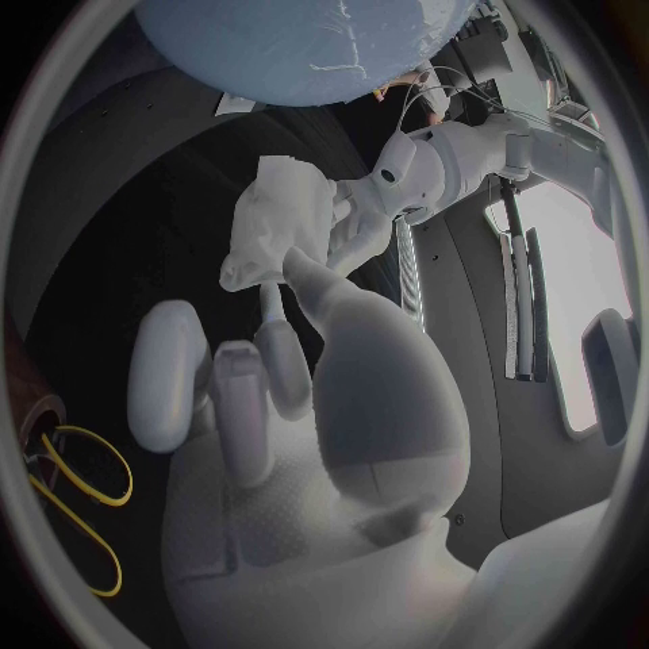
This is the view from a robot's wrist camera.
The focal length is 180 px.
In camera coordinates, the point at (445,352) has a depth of 1.28m.
